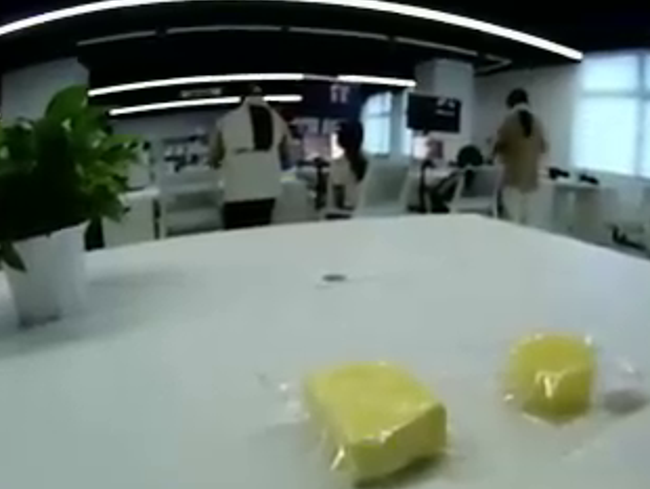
farther of the point at column 128, row 420 and the point at column 602, row 141:
The point at column 602, row 141.
range to the square block at column 374, row 416:
10.1 inches.
line length the point at column 124, row 154 to the square block at column 374, row 416:
24.5 inches.
which farther the point at column 124, row 154 vs the point at column 391, row 105:
The point at column 391, row 105.
the point at column 246, row 248 range from camera:
37.2 inches.
